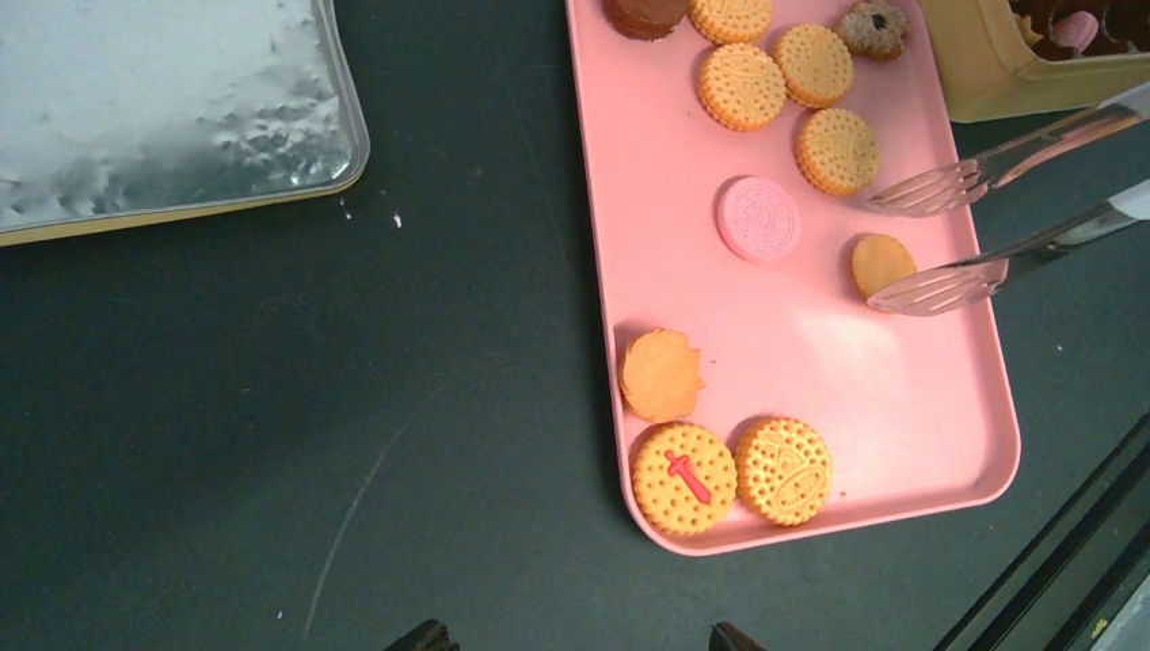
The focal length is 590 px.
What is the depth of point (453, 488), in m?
0.243
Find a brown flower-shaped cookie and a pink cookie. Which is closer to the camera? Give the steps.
Brown flower-shaped cookie: pixel (872, 30), depth ≈ 33.3 cm
Pink cookie: pixel (756, 220), depth ≈ 29.5 cm
Depths: 29.5 < 33.3
Closer: pink cookie
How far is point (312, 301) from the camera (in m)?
0.242
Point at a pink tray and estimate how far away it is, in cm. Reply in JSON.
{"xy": [893, 380], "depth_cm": 30.4}
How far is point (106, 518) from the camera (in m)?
0.211
